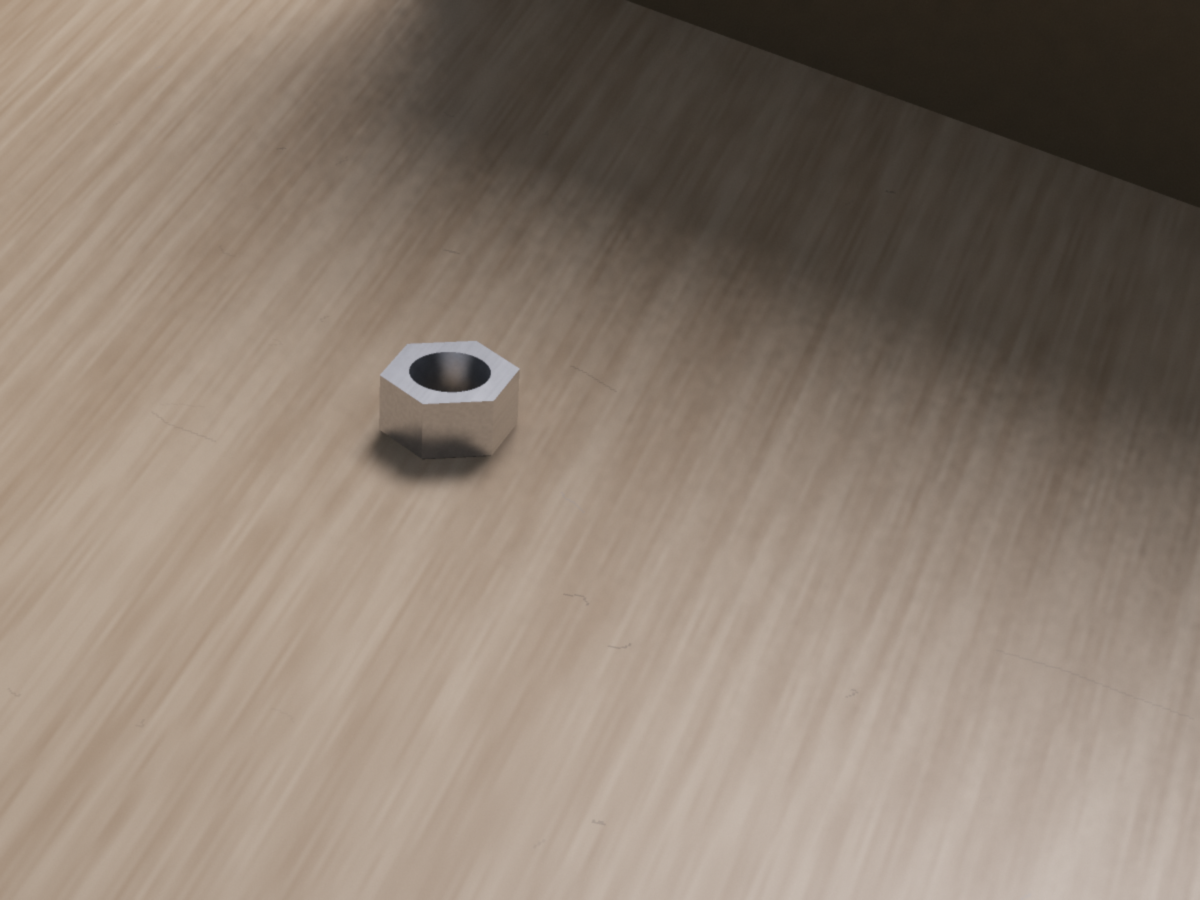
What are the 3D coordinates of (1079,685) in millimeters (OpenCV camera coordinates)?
(69, 34, 492)

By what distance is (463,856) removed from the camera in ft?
1.48

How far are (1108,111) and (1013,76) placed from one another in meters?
0.02

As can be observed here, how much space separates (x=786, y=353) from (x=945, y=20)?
105 mm

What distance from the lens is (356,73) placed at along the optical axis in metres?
0.66

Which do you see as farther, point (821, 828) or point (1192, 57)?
point (1192, 57)

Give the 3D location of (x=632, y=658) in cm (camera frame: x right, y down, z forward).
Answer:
(0.5, 3.0, 49.3)

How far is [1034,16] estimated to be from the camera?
2.080 feet

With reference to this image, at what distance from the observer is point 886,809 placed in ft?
1.52

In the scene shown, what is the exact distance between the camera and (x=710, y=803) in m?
0.46

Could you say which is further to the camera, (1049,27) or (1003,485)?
(1049,27)

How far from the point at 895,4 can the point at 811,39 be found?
2.3 centimetres

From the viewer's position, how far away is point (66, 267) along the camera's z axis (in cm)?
58.7

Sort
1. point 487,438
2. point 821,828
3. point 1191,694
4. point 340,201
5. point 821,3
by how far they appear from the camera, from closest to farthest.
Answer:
1. point 821,828
2. point 1191,694
3. point 487,438
4. point 340,201
5. point 821,3

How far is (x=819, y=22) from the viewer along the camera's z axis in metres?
0.67

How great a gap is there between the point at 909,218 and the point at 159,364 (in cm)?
14.3

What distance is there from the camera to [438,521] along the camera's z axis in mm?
522
